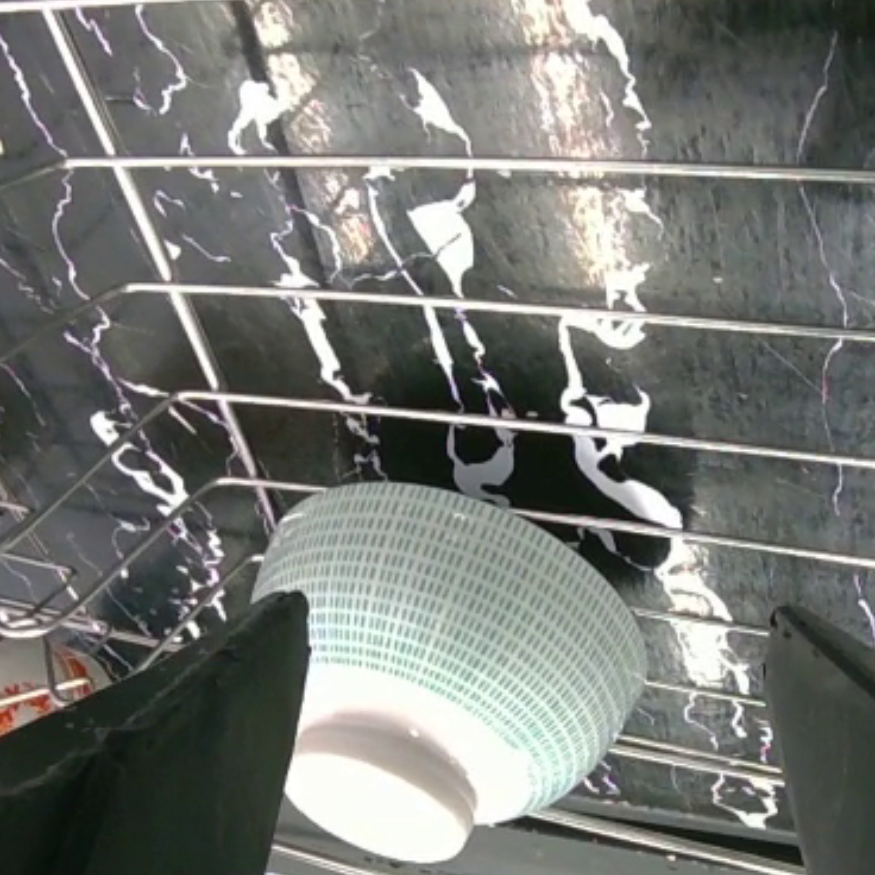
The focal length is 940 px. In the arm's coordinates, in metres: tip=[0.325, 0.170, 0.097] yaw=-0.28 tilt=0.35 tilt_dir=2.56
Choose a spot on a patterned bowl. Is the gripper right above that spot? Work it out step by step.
Patterned bowl: pixel (479, 662)
Going straight down, the gripper lands at: (661, 327)
Offset right in the picture ≈ -0.022 m
Offset up in the picture ≈ -0.056 m
Picture right, in the arm's axes = (cos(yaw), sin(yaw)) = (cos(-0.28), sin(-0.28)) = (0.961, -0.276)
Picture up, in the arm's axes = (-sin(yaw), cos(yaw)) = (0.276, 0.961)
Move = offset right × picture right + offset up × picture up = -0.022 × (0.961, -0.276) + (-0.056) × (0.276, 0.961) = (-0.037, -0.048) m
New position = tip + move = (0.325, 0.170) + (-0.037, -0.048) = (0.288, 0.122) m
Length of the move = √((-0.037)² + (-0.048)²) = 0.061 m
Lined up (within 0.02 m)? 0.061 ≥ 0.02, so no
